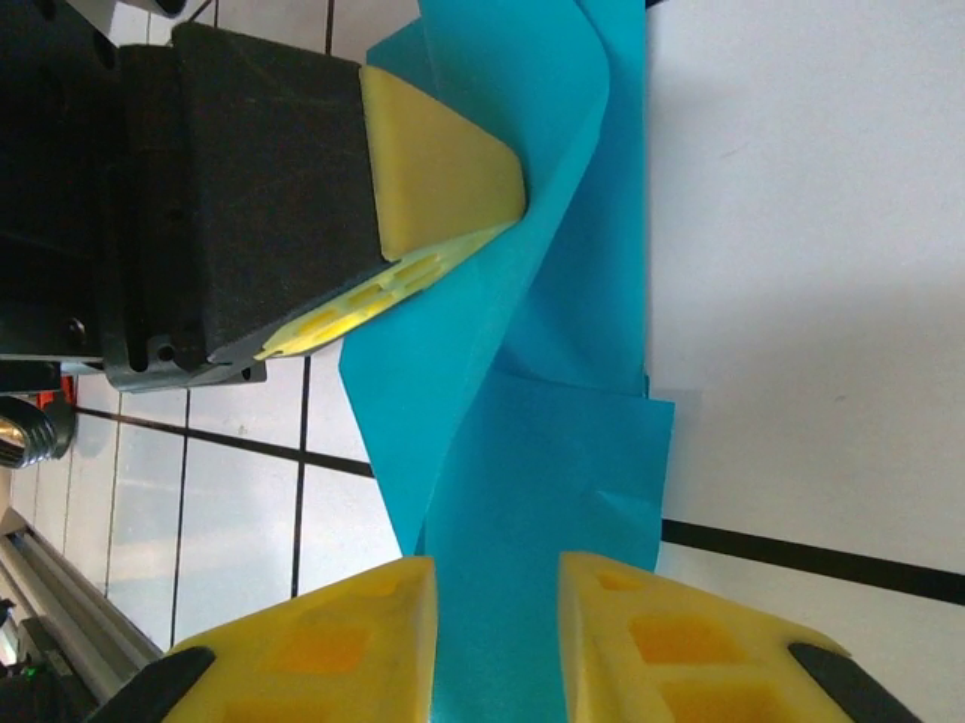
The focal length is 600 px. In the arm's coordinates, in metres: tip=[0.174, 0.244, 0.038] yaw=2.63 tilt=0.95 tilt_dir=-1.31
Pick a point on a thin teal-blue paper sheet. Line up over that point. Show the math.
Thin teal-blue paper sheet: pixel (517, 443)
Where the gripper would land: (594, 564)
Offset right in the picture ~ -0.015 m
Offset up in the picture ~ 0.023 m
Picture right, in the arm's axes = (cos(yaw), sin(yaw)) = (cos(2.63), sin(2.63)) = (-0.872, 0.490)
Picture up, in the arm's axes = (-sin(yaw), cos(yaw)) = (-0.490, -0.872)
Move = offset right * picture right + offset up * picture up = -0.015 * (-0.872, 0.490) + 0.023 * (-0.490, -0.872) = (0.002, -0.027) m
New position = tip + move = (0.174, 0.244) + (0.002, -0.027) = (0.176, 0.217) m
Length of the move = sqrt(0.002**2 + (-0.027)**2) = 0.027 m
Lined up already (within 0.02 m)? 0.027 >= 0.02, so no
